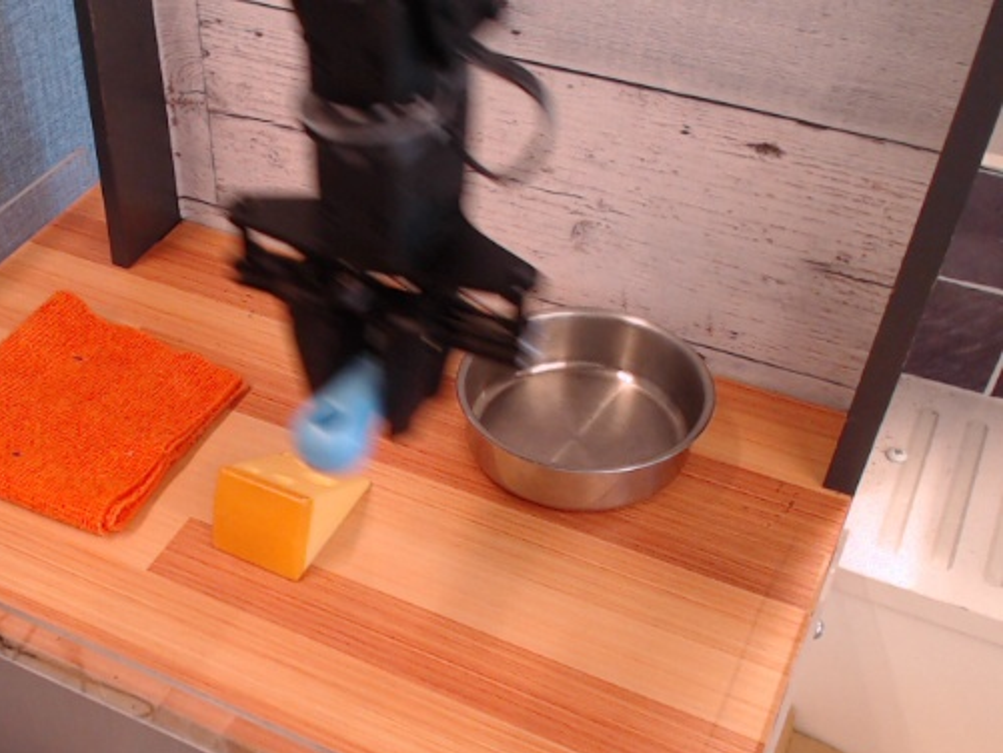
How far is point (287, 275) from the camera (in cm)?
38.2
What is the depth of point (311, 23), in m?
0.310
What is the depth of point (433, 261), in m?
0.354
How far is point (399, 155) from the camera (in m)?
0.324
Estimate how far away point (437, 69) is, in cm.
31.3
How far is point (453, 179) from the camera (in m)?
0.362
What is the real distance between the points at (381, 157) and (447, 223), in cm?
4.6
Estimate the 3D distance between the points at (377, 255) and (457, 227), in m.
0.031
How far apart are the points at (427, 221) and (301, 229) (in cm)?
4.0
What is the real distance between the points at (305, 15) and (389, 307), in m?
0.089
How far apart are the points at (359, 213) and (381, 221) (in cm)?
0.7
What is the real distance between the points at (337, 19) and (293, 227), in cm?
7.5
